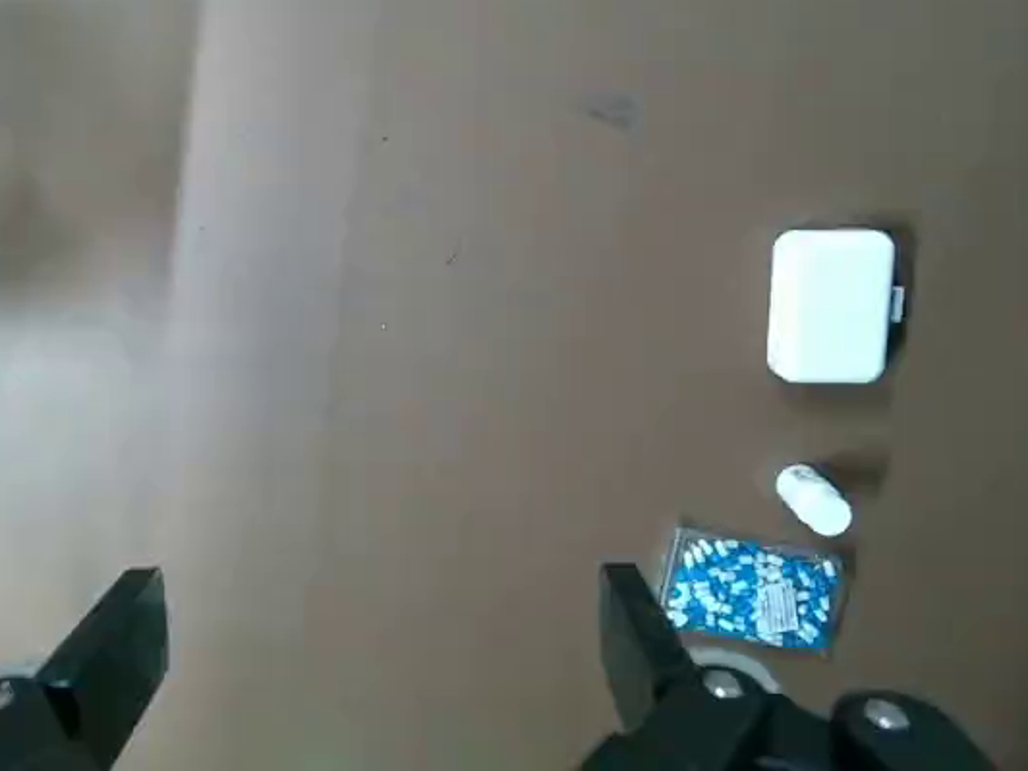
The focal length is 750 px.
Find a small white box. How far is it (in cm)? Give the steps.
Pixel: (833, 277)
Edges: (830, 380), (838, 228)
Size in pixels = sqrt((838 - 830)**2 + (380 - 228)**2) = 152 px
Physical size ~ 10.7 cm
Distance = focal length * physical size / size in pixels = 750 * 10.7 / 152 = 52.8 cm
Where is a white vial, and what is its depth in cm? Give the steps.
Pixel: (802, 489)
Edges: (785, 468), (842, 531)
Size in pixels = sqrt((842 - 785)**2 + (531 - 468)**2) = 85 px
Physical size ~ 6.1 cm
Distance = focal length * physical size / size in pixels = 750 * 6.1 / 85 = 53.8 cm
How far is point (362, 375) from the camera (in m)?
0.58
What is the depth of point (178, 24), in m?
0.54
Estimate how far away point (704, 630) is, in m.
0.59
